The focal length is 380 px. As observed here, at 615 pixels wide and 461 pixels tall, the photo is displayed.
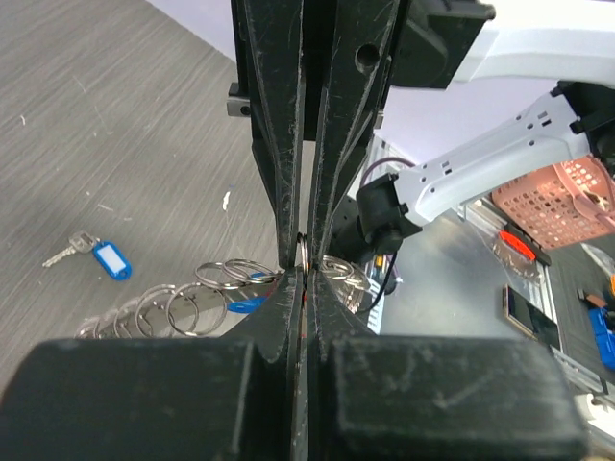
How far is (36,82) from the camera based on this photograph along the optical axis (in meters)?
0.457

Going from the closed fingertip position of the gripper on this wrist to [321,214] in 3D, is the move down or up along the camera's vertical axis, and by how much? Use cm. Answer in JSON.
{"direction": "up", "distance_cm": 2.3}

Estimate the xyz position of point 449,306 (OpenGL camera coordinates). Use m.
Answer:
(0.248, -0.131, -0.658)

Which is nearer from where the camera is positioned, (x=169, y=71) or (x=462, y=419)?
(x=462, y=419)

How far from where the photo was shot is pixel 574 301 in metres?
2.745

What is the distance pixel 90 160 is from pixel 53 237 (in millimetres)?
109

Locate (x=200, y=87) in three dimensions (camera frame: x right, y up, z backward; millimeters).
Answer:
(-171, 230, -598)

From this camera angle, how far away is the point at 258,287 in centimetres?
16.4

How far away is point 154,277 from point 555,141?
442mm

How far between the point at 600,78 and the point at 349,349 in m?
0.371

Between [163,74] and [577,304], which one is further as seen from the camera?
[577,304]

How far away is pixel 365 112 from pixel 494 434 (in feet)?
0.515

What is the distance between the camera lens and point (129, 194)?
0.453 meters

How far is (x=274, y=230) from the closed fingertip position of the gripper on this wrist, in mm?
396

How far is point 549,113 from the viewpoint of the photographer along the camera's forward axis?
14.62 inches

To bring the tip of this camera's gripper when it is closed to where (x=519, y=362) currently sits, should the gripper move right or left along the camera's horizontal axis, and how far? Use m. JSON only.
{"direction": "right", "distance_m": 0.021}

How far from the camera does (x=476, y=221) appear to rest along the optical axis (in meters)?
0.839

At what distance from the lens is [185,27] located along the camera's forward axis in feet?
2.121

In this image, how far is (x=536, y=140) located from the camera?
37.5 centimetres

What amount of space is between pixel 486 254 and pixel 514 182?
8.20 inches

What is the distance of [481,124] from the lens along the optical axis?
0.706 meters

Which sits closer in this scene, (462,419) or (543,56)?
(462,419)

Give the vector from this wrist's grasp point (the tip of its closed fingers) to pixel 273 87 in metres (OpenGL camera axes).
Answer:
(-0.010, 0.068, 0.016)

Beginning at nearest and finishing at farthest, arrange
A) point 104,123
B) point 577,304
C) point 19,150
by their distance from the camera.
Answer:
point 19,150, point 104,123, point 577,304

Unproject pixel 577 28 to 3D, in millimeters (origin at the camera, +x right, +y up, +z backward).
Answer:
(186, 141, -258)

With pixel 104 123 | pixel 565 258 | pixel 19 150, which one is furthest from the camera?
pixel 565 258

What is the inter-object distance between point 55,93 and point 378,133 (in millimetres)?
570
